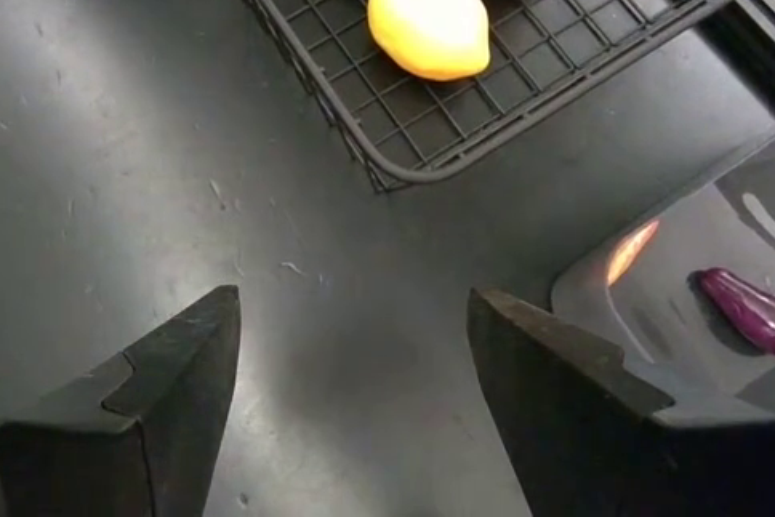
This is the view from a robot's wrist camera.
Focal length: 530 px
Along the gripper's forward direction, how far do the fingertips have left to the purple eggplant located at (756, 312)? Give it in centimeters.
14.1cm

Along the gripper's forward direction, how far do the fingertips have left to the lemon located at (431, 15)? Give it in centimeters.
20.5cm

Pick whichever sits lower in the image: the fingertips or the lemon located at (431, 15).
the fingertips

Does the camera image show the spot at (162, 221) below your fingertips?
no

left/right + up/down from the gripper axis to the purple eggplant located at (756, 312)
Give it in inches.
right by 8.5in and down by 3.2in

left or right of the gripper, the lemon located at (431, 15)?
right

